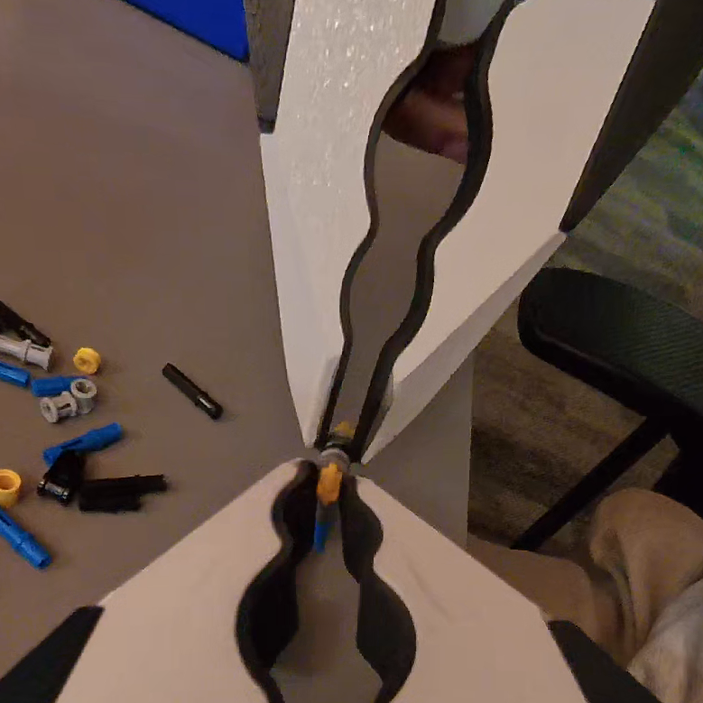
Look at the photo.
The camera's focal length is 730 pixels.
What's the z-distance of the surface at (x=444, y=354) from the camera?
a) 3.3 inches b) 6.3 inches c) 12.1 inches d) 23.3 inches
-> b)
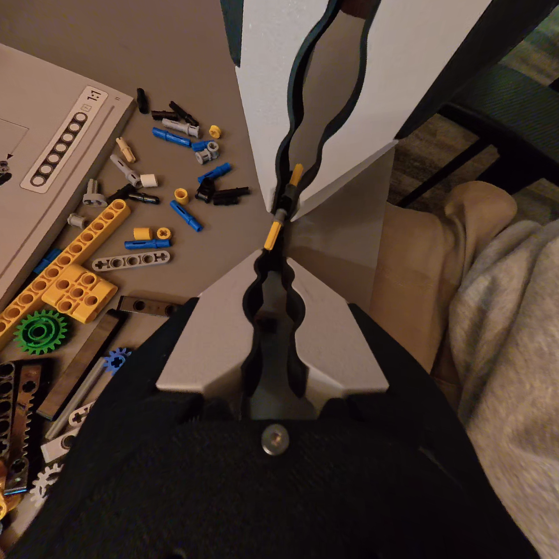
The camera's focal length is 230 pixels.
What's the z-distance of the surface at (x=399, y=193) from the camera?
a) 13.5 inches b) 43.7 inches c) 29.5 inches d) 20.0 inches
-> b)
